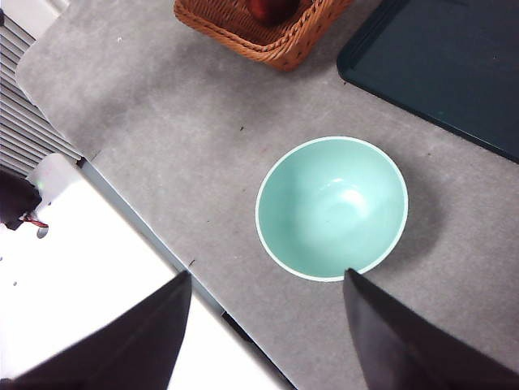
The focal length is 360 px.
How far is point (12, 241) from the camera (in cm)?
48.4
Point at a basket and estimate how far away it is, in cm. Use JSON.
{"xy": [281, 46], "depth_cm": 35.9}
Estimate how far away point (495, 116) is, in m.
0.315
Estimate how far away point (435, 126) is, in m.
0.336
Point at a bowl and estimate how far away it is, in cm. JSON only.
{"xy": [332, 199], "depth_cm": 34.5}
